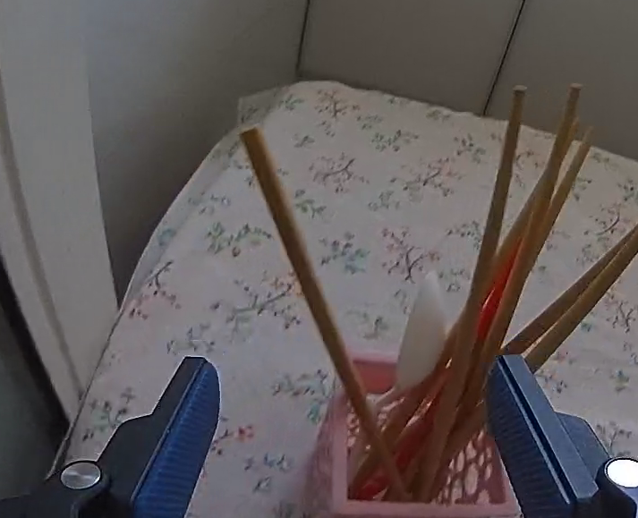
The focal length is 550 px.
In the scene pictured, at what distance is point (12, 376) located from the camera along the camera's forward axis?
0.234 metres

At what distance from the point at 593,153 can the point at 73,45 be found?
57.2 cm

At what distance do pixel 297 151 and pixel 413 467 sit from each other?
0.335m

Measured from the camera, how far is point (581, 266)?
1.534 feet

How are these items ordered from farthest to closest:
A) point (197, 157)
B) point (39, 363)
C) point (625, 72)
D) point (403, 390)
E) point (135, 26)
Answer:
point (625, 72), point (197, 157), point (135, 26), point (39, 363), point (403, 390)

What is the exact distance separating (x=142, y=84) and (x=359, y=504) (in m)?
0.465

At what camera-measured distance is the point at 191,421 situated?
0.334ft

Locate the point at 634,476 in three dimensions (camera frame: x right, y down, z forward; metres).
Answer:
(0.048, 0.035, 0.071)

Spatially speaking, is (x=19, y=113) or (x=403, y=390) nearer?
(x=19, y=113)

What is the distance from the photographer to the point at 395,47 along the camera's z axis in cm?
102.4

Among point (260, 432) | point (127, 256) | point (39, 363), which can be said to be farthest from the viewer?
point (127, 256)

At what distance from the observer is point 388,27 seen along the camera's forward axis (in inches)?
39.31

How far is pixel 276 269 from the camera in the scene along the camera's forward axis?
1.349ft

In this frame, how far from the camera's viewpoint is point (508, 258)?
221 mm

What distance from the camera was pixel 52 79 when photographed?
19.5 cm

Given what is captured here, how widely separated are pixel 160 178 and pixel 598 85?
0.831m

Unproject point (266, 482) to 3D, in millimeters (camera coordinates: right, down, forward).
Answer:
(-31, 126, 293)

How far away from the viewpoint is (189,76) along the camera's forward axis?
625mm

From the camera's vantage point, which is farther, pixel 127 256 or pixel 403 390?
pixel 127 256

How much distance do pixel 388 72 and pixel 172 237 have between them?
799mm

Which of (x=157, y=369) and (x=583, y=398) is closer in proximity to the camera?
(x=157, y=369)

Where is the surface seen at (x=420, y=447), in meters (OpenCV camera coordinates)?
(0.047, 0.090, 0.248)

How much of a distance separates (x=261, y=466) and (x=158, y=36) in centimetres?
42.4
